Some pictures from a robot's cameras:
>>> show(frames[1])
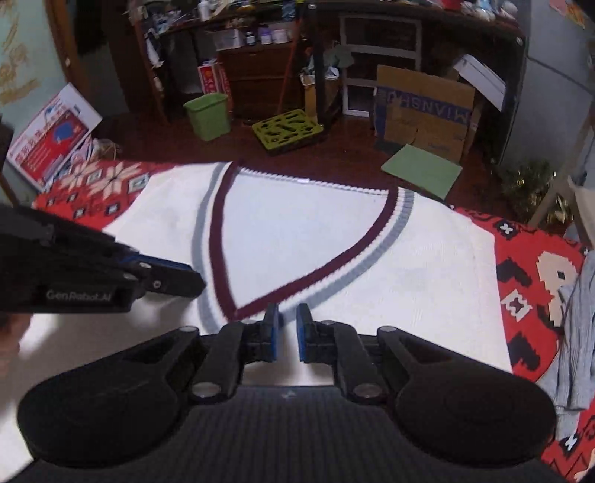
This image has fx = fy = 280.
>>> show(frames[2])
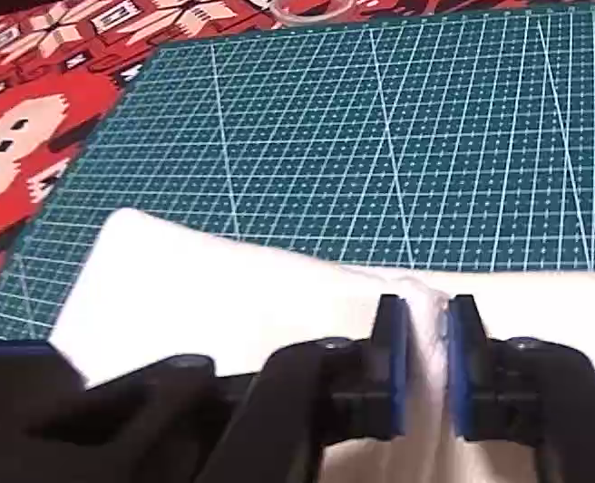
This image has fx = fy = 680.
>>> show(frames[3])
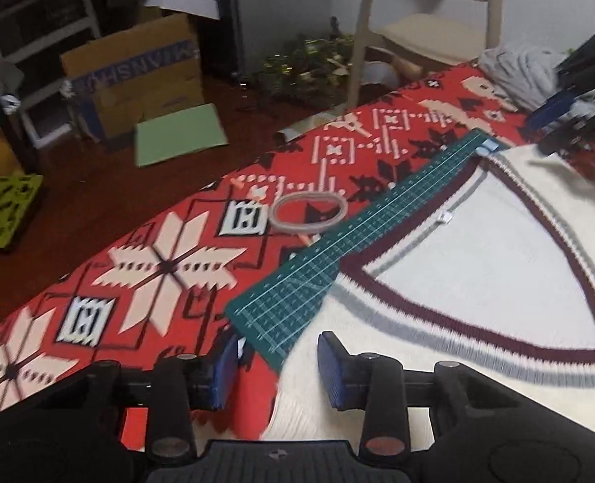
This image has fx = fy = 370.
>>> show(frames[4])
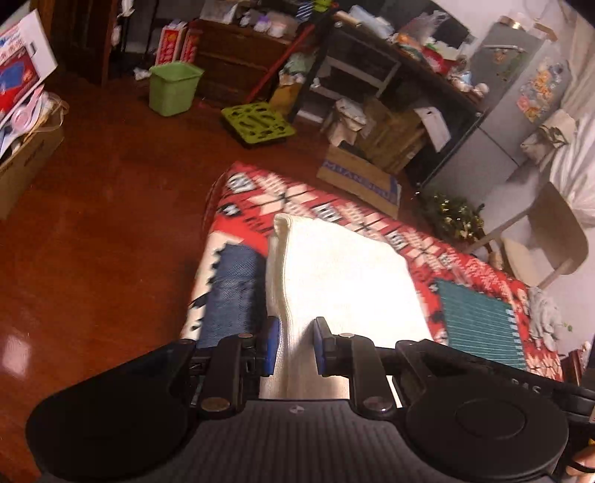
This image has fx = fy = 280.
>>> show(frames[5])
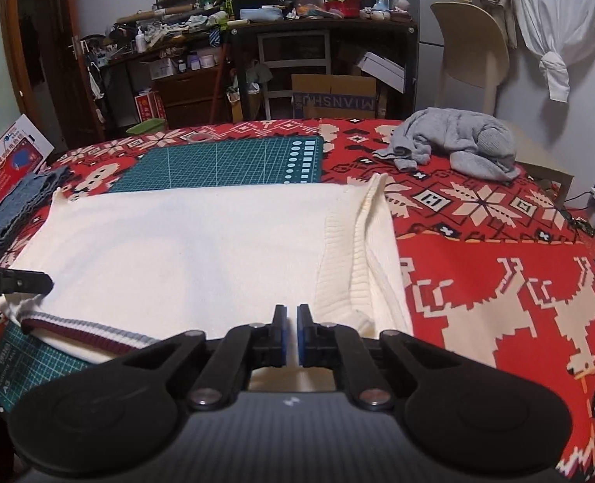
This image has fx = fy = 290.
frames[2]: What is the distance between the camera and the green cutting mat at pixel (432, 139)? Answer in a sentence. Looking through the camera, the green cutting mat at pixel (432, 139) is about 0.247 m away.
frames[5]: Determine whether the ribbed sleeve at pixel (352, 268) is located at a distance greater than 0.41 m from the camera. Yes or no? No
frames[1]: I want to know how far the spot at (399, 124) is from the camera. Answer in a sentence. The camera is separated from the spot at (399, 124) by 1.203 m.
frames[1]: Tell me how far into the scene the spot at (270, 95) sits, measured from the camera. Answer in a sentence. The spot at (270, 95) appears at a camera distance of 1.420 m.
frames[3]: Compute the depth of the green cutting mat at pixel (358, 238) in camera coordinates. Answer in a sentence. The depth of the green cutting mat at pixel (358, 238) is 0.238 m.
